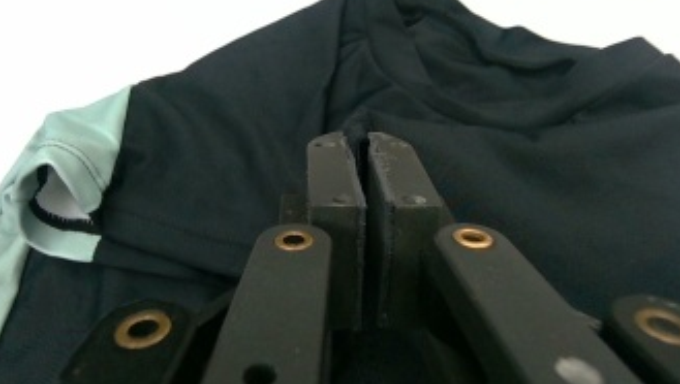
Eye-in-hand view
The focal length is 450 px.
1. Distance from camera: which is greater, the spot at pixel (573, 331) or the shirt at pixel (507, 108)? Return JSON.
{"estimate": "shirt at pixel (507, 108)"}
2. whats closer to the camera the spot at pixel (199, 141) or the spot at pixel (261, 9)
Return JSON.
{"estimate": "spot at pixel (199, 141)"}
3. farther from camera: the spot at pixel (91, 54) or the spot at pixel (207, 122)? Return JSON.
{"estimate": "spot at pixel (91, 54)"}
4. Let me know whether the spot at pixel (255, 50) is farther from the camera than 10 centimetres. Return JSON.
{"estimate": true}
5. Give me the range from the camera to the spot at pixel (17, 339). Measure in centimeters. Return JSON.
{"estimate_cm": 17.6}
